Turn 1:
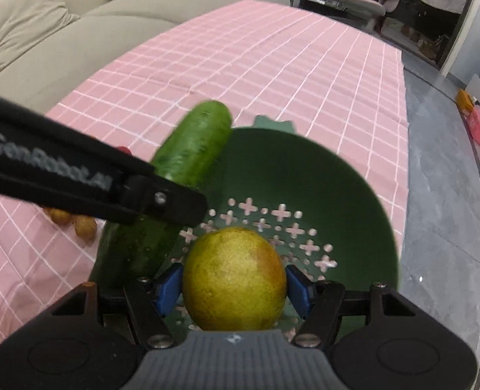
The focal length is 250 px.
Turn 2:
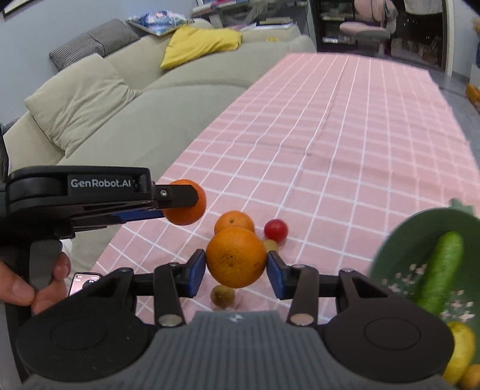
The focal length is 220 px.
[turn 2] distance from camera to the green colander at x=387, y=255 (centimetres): 14.8
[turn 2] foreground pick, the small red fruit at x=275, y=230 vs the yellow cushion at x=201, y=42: small red fruit
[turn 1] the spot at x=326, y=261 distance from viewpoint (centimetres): 20.0
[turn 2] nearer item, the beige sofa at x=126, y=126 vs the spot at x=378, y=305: spot at x=378, y=305
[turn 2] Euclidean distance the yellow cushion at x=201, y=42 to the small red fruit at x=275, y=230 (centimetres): 119.7
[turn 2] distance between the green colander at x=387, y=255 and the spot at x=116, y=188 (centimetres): 19.2
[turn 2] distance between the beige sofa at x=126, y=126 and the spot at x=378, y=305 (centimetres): 73.0
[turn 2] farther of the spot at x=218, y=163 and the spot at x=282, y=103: spot at x=282, y=103
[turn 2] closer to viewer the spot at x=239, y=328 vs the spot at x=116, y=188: spot at x=239, y=328
